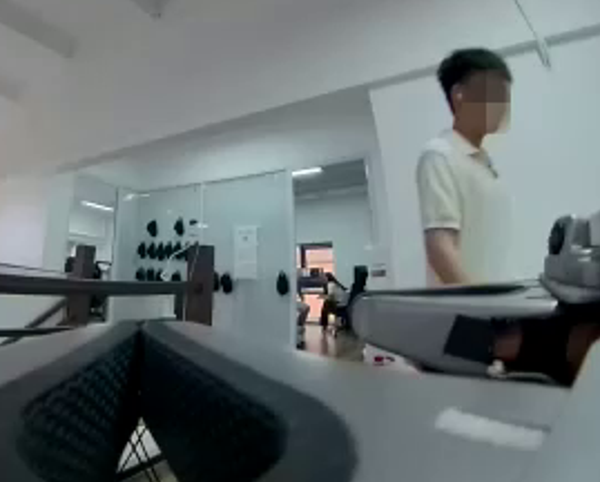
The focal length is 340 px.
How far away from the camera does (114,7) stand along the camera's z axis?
257.3 centimetres

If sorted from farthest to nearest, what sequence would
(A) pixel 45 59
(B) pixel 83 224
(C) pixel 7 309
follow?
(B) pixel 83 224 → (A) pixel 45 59 → (C) pixel 7 309

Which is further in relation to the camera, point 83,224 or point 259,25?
point 83,224

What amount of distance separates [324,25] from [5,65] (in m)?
4.11

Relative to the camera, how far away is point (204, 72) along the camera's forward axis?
8.204 feet

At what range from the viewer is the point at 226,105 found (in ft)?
7.89

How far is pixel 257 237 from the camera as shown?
436.4cm

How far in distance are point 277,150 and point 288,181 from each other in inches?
16.78

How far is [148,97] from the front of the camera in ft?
8.79

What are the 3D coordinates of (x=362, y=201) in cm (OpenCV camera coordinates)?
(127.3, -76.1, 729.9)

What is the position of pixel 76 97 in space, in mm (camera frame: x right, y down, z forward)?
(-2480, -1639, 3042)

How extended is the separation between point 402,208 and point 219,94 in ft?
5.06

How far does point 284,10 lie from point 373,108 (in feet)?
3.49

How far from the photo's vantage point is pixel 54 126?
3116 mm

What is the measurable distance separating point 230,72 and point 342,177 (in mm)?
4550

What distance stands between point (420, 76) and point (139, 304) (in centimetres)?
424.4

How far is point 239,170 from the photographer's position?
449.9 centimetres

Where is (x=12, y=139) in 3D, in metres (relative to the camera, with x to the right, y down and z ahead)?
(-3.997, -1.333, 3.436)

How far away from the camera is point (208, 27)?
8.253 ft

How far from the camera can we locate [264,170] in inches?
176.03

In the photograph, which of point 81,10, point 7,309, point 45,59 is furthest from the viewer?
point 45,59

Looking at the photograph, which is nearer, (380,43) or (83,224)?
(380,43)

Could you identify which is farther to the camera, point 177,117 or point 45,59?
point 45,59
